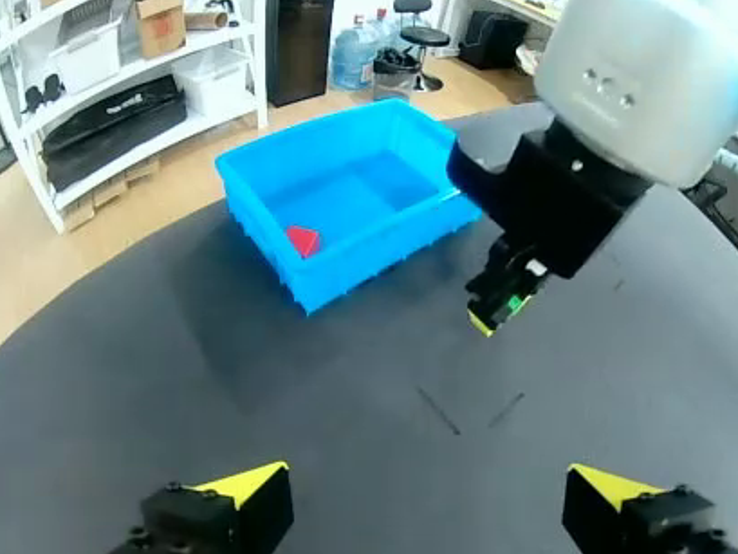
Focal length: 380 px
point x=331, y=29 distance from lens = 166.9 cm
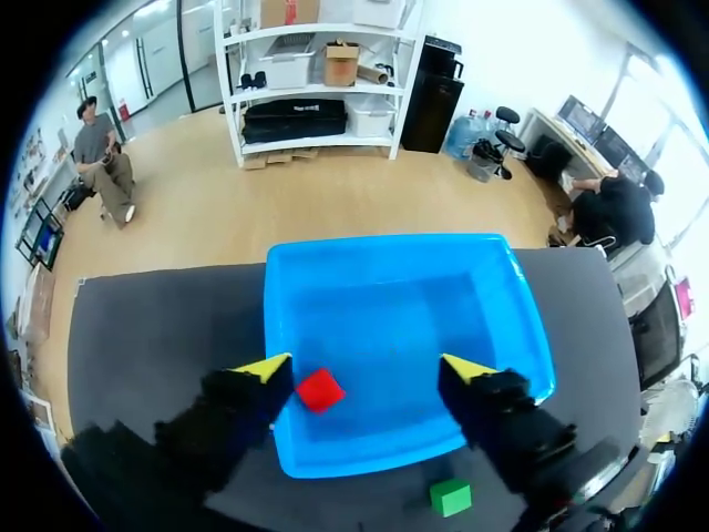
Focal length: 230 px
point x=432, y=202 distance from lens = 138.6 cm
